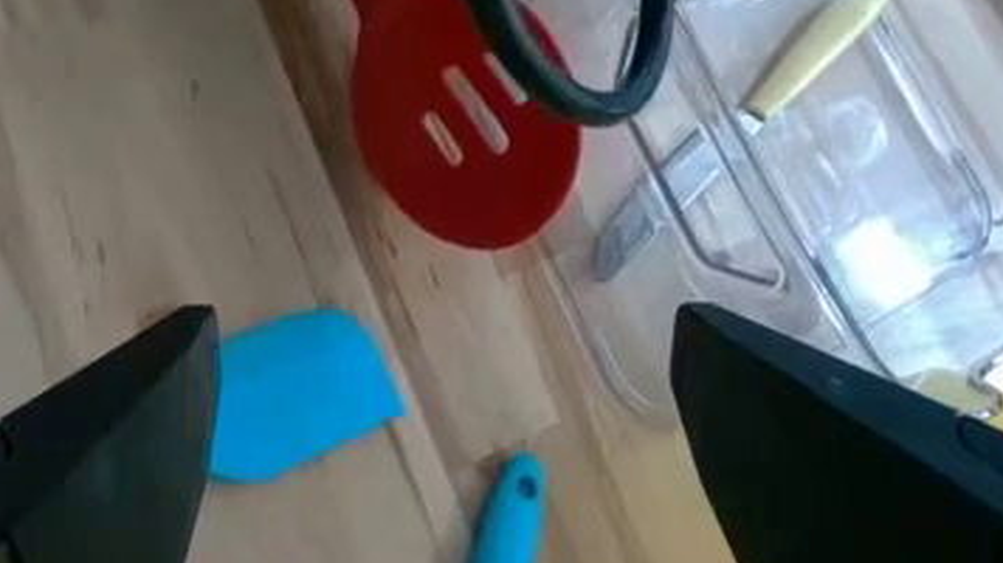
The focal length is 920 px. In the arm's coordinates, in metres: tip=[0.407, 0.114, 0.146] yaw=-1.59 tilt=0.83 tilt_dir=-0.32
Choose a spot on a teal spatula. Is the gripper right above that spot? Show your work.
Teal spatula: at (302, 392)
Going straight down, the gripper lands at: (237, 474)
Gap right in the picture ≈ 0.018 m
Gap up in the picture ≈ 0.023 m
Picture right, in the arm's axes = (cos(yaw), sin(yaw)) = (cos(-1.59), sin(-1.59)) = (-0.019, -1.000)
Picture up, in the arm's axes = (-sin(yaw), cos(yaw)) = (1.000, -0.019)
Move = gap right × picture right + gap up × picture up = 0.018 × (-0.019, -1.000) + 0.023 × (1.000, -0.019) = (0.023, -0.018) m
Target = tip + move = (0.407, 0.114) + (0.023, -0.018) = (0.430, 0.096) m
Length of the move = √(0.023² + (-0.018)²) = 0.029 m
Lined up (within 0.02 m)? 0.029 ≥ 0.02, so no
